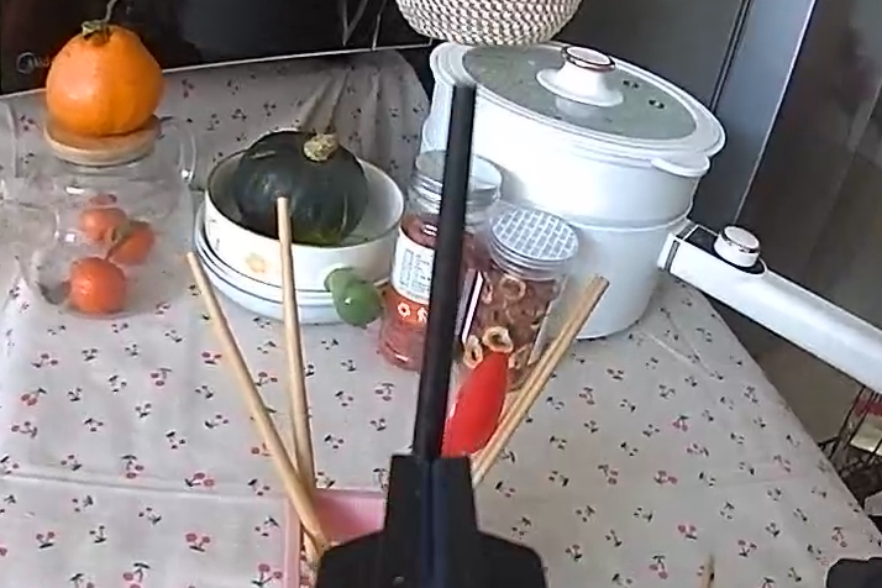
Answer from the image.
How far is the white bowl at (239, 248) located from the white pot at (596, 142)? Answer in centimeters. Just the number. 24.9
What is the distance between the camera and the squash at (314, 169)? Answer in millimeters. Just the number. 533
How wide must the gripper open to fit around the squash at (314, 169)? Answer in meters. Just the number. 0.097
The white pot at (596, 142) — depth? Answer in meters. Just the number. 0.479
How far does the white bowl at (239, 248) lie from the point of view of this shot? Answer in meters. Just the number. 0.510
